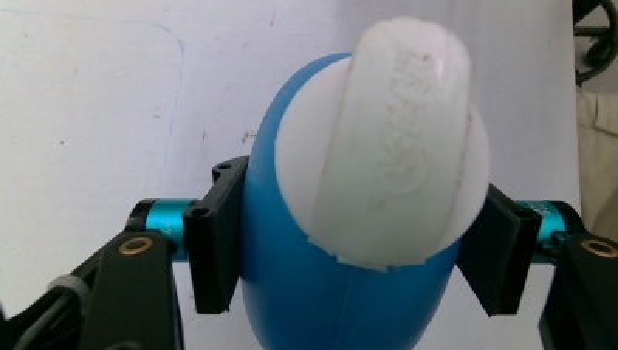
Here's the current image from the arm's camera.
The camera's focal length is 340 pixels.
**Question:** How far away from the viewer does the blue bottle near x=329, y=296 sit? (Unit: centimeters)
**Answer:** around 7.9 centimetres

**Question:** the point at x=578, y=274 vs the point at x=542, y=144, which is further away
**Answer:** the point at x=542, y=144

**Question:** From the camera's point of view, is the point at x=39, y=124 or the point at x=217, y=308 farther away?
**Answer:** the point at x=39, y=124

**Question:** From where this photo was taken, how far away is the point at x=17, y=248? (Unit: centimeters)
**Answer:** around 23.5 centimetres

**Question:** Depth to the point at x=391, y=253, please. (Unit: centimeters)
**Answer:** around 6.7 centimetres

**Question:** Guess how far the point at x=448, y=158 is from the lens. (Unit: centimeters)
**Answer:** around 6.1 centimetres

